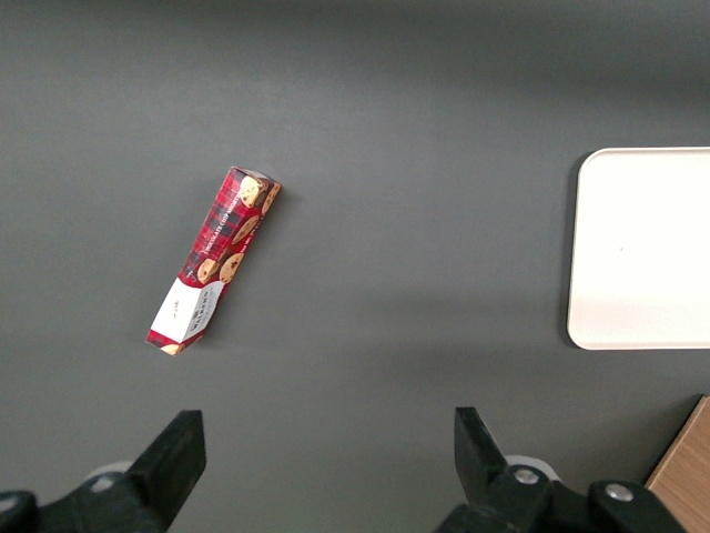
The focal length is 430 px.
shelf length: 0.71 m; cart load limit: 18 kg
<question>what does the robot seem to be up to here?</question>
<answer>it looks like it's getting ready to pick something up off the grey surface.</answer>
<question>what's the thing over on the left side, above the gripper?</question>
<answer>a cookie box</answer>
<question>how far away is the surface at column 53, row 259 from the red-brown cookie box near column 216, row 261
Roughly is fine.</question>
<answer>approximately 9 inches</answer>
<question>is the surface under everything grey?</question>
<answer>yes, the surface is grey.</answer>
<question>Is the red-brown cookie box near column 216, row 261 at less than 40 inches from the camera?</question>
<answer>yes</answer>
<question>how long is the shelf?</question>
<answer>the shelf is 0.71 m long.</answer>
